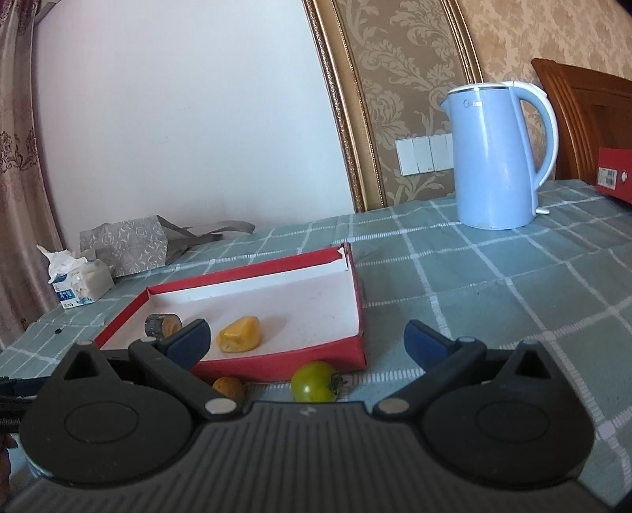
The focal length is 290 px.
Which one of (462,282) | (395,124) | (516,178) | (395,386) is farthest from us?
(395,124)

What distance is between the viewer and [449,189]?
682mm

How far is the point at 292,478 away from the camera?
1.48 inches

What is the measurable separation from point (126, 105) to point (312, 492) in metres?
1.12

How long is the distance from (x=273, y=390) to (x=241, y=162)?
726 millimetres

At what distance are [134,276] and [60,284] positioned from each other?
19.4cm

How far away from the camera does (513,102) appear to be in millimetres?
330

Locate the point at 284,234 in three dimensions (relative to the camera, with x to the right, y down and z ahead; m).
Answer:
(-0.047, -0.036, 0.639)

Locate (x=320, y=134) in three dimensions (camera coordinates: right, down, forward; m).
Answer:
(0.037, -0.320, 0.768)

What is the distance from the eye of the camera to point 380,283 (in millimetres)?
347

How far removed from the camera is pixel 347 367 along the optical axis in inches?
8.50

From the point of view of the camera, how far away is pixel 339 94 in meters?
0.63

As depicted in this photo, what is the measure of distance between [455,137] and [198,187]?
73.1 cm

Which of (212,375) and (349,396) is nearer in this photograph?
(349,396)

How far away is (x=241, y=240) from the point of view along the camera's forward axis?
674 mm

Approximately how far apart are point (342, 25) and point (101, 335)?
2.632 ft

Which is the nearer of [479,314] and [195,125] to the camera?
[479,314]

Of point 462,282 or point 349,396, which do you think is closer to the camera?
point 349,396

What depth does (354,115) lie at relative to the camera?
64.8 centimetres

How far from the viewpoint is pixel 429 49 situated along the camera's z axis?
56.7 centimetres

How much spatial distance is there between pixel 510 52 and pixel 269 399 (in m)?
1.00

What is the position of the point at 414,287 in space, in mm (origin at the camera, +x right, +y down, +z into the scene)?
(122, 42, 318)

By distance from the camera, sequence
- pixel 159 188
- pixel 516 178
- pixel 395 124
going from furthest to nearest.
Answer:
pixel 159 188
pixel 395 124
pixel 516 178
